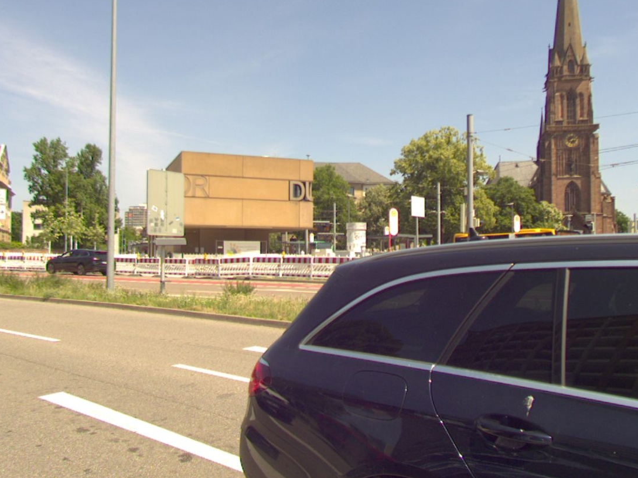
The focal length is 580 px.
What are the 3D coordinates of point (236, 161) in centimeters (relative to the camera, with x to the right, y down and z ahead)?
(-563, -505, 3876)

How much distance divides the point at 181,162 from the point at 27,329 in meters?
27.8

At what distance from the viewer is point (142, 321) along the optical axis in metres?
11.5

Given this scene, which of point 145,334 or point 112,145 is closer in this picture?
point 145,334

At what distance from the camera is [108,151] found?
632 inches

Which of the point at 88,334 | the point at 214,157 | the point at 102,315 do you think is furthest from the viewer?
the point at 214,157

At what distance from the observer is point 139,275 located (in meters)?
34.2

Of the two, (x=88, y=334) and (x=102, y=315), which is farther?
(x=102, y=315)

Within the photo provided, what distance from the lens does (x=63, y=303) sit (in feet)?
49.0

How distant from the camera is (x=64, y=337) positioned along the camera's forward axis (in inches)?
378

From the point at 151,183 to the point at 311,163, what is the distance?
2680 centimetres

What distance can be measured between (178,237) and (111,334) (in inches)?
223

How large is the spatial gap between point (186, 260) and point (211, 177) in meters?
5.63

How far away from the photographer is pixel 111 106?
16112mm

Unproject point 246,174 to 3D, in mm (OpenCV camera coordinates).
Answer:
(-4956, -4226, 39049)

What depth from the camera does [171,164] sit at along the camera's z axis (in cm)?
4149

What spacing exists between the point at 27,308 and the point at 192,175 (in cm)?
2384

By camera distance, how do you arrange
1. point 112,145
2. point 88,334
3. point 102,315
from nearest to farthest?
point 88,334 → point 102,315 → point 112,145

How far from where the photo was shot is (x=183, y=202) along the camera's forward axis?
15271 mm

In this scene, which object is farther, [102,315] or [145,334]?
[102,315]

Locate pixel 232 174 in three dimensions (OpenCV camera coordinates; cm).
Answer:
(-586, -419, 3860)

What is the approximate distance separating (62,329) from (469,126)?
64.1ft

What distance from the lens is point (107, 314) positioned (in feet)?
42.3
